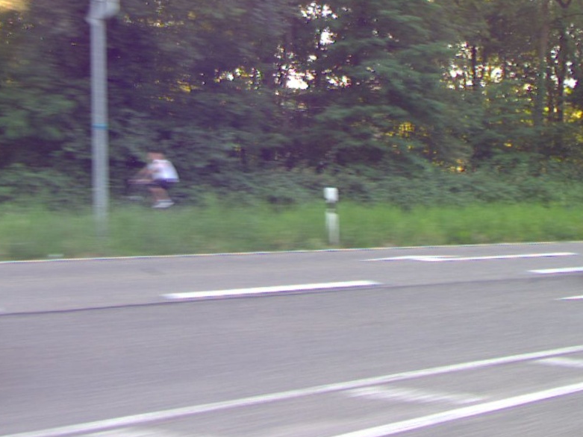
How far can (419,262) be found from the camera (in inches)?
453

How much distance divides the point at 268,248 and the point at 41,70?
355 inches

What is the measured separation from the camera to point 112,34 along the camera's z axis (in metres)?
20.9

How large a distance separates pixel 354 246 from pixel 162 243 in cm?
345

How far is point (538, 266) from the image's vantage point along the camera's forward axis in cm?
1165

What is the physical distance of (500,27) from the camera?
140ft

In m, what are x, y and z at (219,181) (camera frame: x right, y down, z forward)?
(-2.07, -1.01, 20.83)

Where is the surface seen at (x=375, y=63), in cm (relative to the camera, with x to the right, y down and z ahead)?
(263, -485, 2422)

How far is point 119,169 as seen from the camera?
18576 millimetres

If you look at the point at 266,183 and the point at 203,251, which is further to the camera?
the point at 266,183

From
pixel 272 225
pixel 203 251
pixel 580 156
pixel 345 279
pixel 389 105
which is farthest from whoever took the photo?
pixel 580 156

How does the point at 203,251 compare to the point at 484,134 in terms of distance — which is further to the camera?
the point at 484,134

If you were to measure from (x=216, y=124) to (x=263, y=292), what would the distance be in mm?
13263

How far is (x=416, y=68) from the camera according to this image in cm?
2722

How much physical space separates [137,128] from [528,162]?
18.2 metres

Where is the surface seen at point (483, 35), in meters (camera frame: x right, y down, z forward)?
(10.31, -9.66, 41.78)

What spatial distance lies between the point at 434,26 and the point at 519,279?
20.6 m

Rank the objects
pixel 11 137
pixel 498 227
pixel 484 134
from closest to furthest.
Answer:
pixel 498 227, pixel 11 137, pixel 484 134

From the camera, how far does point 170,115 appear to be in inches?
822

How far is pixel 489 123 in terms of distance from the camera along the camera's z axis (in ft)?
106

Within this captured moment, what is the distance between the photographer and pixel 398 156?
2696 cm

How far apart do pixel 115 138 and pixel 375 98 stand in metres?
10.6

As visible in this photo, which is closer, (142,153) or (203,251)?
(203,251)
